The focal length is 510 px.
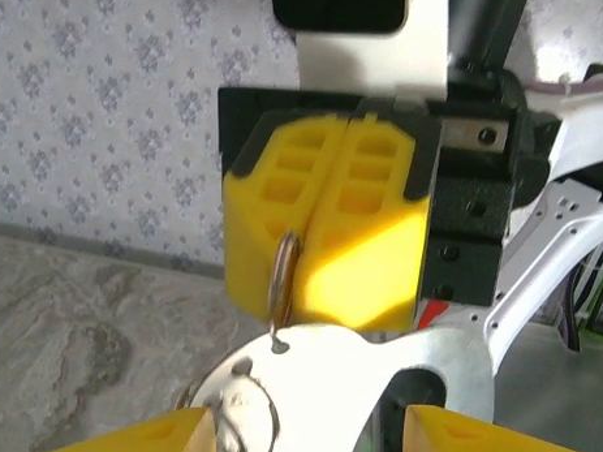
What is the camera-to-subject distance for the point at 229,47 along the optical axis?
0.681 metres

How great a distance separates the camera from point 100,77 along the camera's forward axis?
0.719 m

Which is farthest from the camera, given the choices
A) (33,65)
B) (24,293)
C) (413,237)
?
(33,65)

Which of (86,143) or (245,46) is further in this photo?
(86,143)

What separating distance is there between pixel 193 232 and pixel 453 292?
2.224 ft

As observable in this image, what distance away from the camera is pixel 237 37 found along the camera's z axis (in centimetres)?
67.3

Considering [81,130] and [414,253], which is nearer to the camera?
[414,253]

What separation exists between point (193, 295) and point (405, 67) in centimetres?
59.5

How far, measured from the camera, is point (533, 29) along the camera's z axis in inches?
24.37

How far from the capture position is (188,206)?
2.606ft

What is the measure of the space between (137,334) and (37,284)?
172 mm

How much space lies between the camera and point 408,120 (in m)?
0.145

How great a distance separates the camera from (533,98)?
13.44 inches

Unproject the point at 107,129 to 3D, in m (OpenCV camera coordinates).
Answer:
(-0.285, -0.141, 0.752)

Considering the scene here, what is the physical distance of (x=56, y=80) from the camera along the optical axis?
727 mm

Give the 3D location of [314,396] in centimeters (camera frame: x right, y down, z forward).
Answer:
(0.3, 3.8, 11.2)

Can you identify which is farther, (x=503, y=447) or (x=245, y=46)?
(x=245, y=46)

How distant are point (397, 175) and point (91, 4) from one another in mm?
686

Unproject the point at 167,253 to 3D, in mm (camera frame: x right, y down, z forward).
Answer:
(-220, 45, 836)

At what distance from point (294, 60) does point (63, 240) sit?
1.607 feet

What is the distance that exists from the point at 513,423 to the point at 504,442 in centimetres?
59.5

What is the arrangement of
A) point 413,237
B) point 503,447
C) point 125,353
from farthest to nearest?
point 125,353 → point 413,237 → point 503,447

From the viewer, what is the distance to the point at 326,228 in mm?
111
